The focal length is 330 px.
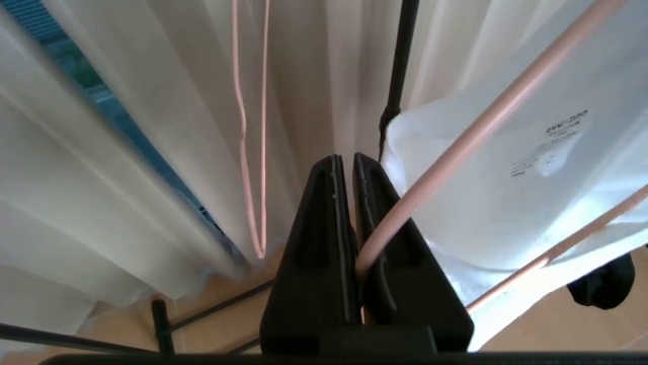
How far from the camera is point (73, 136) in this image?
57.9 centimetres

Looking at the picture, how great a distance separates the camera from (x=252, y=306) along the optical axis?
3.939ft

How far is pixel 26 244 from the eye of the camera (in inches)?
28.98

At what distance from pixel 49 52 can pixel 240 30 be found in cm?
26.9

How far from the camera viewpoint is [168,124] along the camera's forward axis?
2.004ft

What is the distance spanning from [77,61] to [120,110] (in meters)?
0.101

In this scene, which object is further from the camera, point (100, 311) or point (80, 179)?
point (100, 311)

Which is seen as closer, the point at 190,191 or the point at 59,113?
the point at 59,113

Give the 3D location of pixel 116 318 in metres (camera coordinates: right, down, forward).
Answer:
(-0.750, 0.508, 1.209)

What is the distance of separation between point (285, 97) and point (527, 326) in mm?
1099

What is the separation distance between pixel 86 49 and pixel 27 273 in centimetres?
70.6

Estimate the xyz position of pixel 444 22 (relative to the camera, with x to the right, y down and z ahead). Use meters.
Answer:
(0.290, -0.369, 0.765)

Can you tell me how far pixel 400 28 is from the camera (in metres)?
0.404

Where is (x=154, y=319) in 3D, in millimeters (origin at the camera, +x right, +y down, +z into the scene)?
(-592, 495, 1172)

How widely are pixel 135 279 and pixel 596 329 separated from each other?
154.0cm

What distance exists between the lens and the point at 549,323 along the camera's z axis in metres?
1.111

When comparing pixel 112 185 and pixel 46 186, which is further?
pixel 112 185

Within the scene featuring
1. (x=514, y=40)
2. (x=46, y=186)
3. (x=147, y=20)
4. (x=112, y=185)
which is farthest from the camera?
(x=514, y=40)

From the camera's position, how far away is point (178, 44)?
0.549 m

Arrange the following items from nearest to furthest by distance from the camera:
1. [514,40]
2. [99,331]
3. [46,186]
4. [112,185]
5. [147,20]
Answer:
[147,20] → [46,186] → [112,185] → [514,40] → [99,331]

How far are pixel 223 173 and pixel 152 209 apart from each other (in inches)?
7.69

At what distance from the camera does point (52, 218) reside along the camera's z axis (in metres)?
0.655

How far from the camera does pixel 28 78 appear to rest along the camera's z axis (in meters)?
0.459
